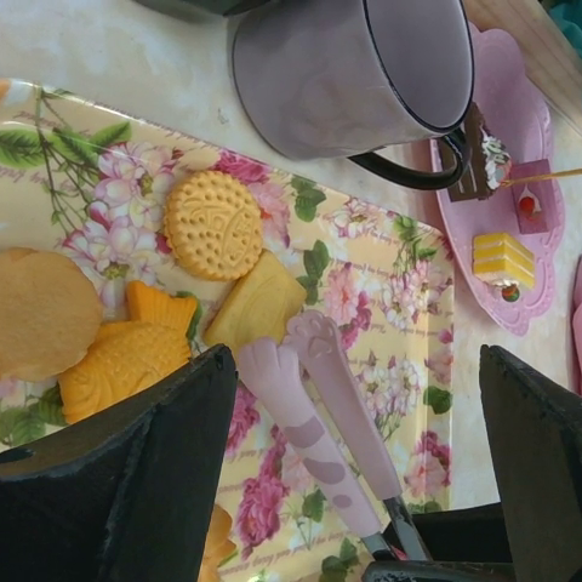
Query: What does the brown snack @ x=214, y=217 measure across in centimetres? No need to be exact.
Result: 4 cm, roughly.
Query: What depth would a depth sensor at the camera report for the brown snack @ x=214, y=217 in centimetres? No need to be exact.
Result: I'd estimate 22 cm.
